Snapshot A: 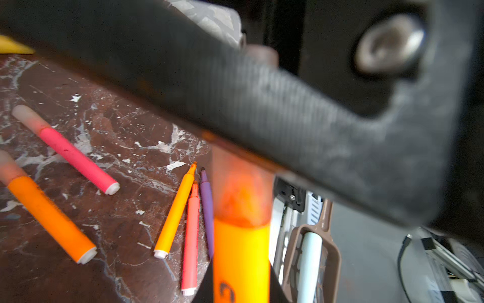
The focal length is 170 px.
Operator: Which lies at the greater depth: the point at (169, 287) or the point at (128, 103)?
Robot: the point at (128, 103)
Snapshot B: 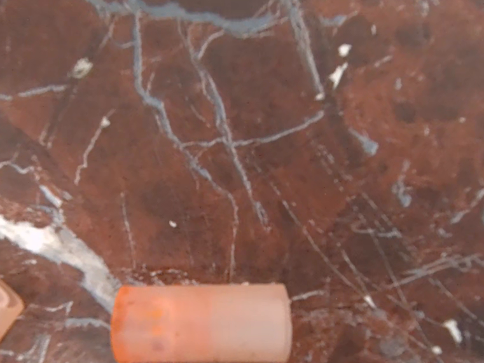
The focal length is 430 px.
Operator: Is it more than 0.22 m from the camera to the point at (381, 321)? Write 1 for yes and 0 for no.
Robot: 0
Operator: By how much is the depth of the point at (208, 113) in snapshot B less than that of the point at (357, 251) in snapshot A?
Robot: 0.245 m
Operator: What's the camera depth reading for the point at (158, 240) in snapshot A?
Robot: approx. 0.193 m
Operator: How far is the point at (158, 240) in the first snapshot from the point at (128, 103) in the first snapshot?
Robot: approx. 0.201 m
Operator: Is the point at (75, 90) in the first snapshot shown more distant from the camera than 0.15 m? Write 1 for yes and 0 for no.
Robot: 1
